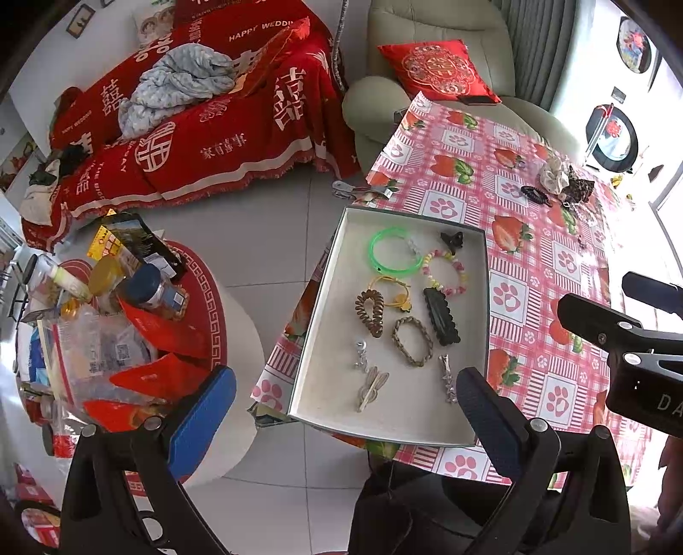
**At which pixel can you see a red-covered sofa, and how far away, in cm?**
(213, 119), 83.9 cm

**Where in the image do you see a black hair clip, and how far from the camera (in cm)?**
(442, 316), 31.8 cm

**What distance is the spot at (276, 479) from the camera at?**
70.1 cm.

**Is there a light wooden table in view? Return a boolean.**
False

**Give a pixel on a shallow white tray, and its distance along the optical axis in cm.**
(337, 273), 36.0 cm

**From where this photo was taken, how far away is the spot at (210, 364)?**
52.0 cm.

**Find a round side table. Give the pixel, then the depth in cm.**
(237, 363), 57.6 cm

